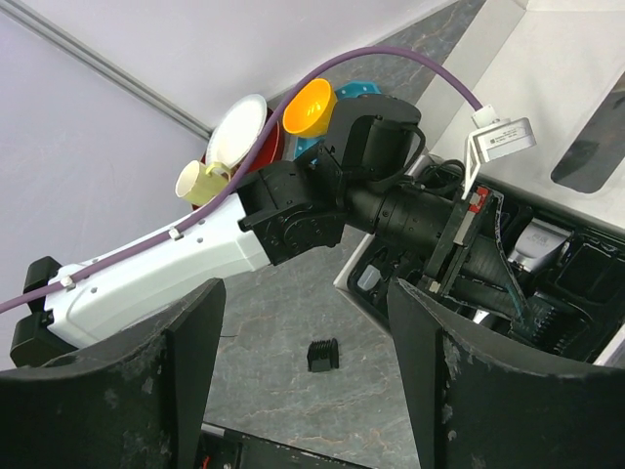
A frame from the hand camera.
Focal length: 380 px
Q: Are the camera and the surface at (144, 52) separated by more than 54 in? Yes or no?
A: no
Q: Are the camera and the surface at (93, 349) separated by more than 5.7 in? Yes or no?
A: no
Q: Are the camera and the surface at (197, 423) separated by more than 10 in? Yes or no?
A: no
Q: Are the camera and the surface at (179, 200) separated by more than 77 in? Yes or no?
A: no
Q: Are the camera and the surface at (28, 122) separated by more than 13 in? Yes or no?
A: yes
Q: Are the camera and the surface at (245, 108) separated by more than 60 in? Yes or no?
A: no
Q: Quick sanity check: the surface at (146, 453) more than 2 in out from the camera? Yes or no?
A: yes
